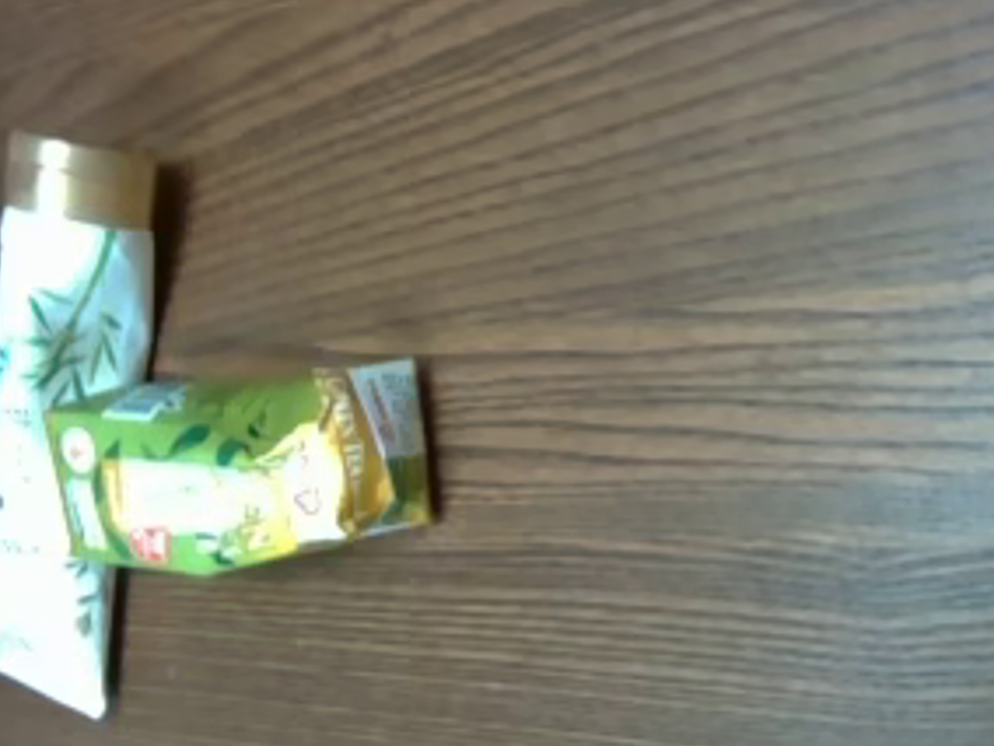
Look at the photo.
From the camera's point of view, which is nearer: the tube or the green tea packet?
That's the green tea packet.

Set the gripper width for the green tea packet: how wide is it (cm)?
6 centimetres or so.

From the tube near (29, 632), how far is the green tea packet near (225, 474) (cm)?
They're about 15 centimetres apart.

